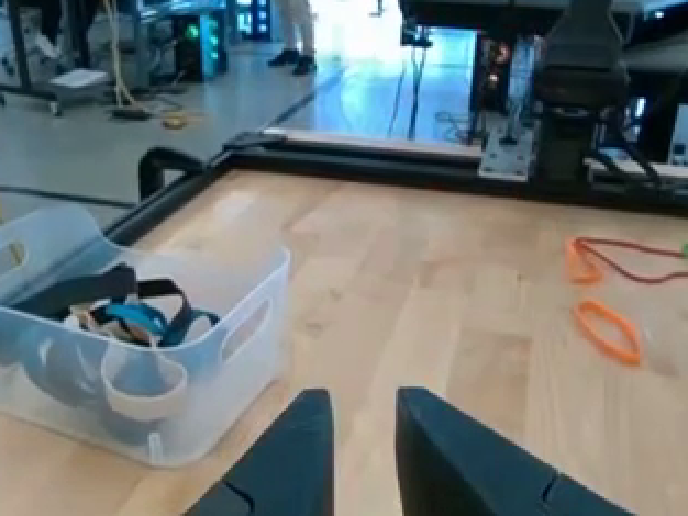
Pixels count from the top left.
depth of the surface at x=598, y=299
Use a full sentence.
Seen from the camera, the surface at x=598, y=299 lies at a depth of 55.9cm.
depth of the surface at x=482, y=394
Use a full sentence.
Seen from the camera, the surface at x=482, y=394 lies at a depth of 44.1cm.
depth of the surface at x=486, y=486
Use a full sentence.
Seen from the camera, the surface at x=486, y=486 lies at a depth of 7.2cm.
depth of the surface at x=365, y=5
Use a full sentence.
Seen from the camera, the surface at x=365, y=5 lies at a depth of 510.3cm.
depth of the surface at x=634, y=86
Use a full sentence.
Seen from the camera, the surface at x=634, y=86 lies at a depth of 116.8cm.
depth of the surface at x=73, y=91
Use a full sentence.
Seen from the camera, the surface at x=73, y=91 lies at a depth of 436.7cm.
